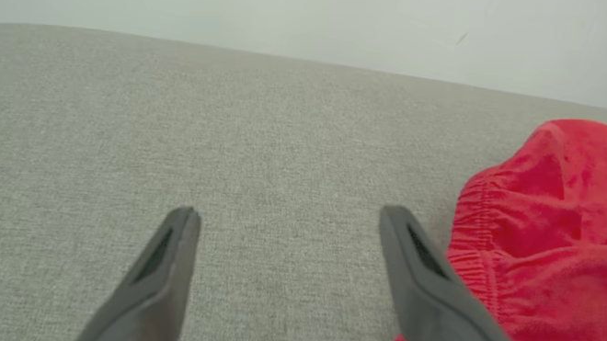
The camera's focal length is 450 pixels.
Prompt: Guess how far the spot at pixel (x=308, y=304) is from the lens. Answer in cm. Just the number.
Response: 19.8

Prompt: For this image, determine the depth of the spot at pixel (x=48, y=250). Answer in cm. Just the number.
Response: 19.3

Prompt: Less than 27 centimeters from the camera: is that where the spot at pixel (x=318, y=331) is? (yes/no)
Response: Yes.

